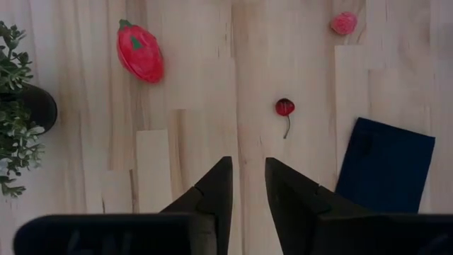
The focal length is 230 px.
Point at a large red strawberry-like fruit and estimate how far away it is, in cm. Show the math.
Position in the image: (137, 47)
Edges: (127, 68), (151, 34)
Span in the image = √((151 - 127)² + (68 - 34)²) = 42 px
Actual span ≈ 4.9 cm
Distance = focal length × actual span / span in the image = 230 × 4.9 / 42 = 26.8 cm
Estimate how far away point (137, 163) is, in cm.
30.5
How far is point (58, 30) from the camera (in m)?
0.29
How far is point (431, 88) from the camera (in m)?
0.33
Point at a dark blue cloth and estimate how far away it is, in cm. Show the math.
Position in the image: (389, 153)
Edges: (345, 158), (424, 180)
Span in the image = √((424 - 345)² + (180 - 158)²) = 82 px
Actual span ≈ 11.6 cm
Distance = focal length × actual span / span in the image = 230 × 11.6 / 82 = 32.5 cm
